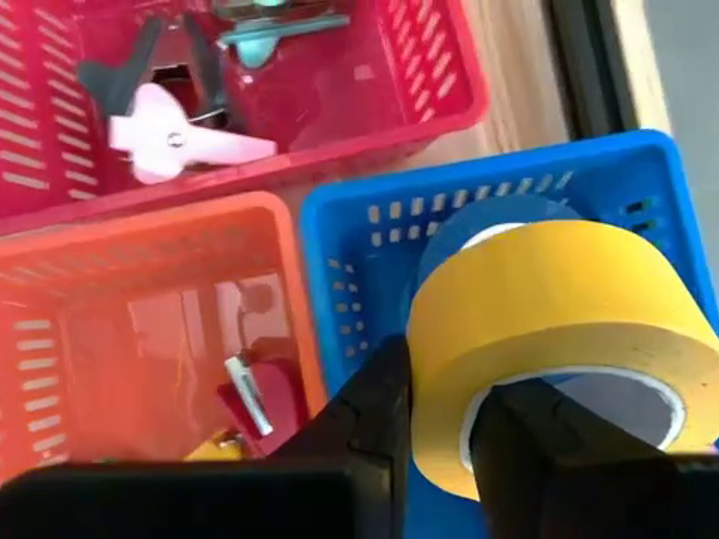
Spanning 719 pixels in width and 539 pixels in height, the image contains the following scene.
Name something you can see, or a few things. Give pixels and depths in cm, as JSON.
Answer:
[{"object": "slotted blue plastic basket", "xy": [641, 195], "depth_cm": 14.4}, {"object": "glossy yellow tape roll", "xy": [574, 352], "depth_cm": 7.2}]

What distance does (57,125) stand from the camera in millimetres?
179

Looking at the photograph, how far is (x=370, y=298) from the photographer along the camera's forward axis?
182 mm

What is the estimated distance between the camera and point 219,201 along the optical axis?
13.8cm

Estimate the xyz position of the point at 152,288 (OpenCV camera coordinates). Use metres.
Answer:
(-0.077, 0.007, 0.187)

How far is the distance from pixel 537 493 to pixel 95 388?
177 mm

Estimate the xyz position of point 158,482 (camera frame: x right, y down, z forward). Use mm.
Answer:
(-15, 16, 36)

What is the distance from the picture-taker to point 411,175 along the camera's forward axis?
13.8cm

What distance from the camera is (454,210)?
156 mm

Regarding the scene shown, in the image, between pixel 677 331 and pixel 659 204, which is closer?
pixel 677 331

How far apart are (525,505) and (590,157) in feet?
0.360

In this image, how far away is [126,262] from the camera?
0.528 ft

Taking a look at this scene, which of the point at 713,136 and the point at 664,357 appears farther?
the point at 713,136

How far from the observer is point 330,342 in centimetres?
13.3

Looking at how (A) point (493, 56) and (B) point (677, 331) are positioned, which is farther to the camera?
(A) point (493, 56)

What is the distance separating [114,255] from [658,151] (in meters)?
0.166

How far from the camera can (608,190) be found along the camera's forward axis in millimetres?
153

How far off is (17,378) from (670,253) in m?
0.214
